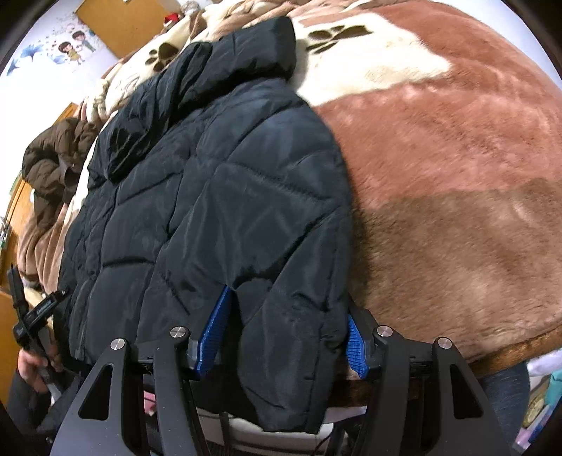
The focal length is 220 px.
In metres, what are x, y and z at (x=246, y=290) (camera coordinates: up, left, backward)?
(-0.027, 0.017, -0.103)

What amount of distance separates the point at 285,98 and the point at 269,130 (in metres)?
0.05

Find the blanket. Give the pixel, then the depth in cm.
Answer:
(457, 175), 9.9 cm

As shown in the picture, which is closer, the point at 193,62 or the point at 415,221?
the point at 415,221

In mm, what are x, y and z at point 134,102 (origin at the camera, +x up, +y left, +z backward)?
(212, 231, -235)

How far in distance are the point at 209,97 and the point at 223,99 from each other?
3.1 centimetres

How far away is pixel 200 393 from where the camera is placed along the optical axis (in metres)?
0.09

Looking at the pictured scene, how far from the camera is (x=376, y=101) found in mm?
156

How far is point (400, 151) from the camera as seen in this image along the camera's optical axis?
0.398ft

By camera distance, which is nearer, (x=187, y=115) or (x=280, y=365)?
(x=280, y=365)

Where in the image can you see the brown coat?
[49, 165]

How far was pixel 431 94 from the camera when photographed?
12.8 centimetres

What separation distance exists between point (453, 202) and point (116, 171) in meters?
0.39

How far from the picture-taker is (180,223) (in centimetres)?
13.5

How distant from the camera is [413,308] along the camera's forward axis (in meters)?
0.08

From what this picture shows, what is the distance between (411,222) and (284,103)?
11.8 centimetres

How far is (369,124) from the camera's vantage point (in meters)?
0.14

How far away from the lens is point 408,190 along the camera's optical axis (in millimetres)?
109

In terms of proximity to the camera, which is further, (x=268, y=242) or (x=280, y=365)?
(x=268, y=242)
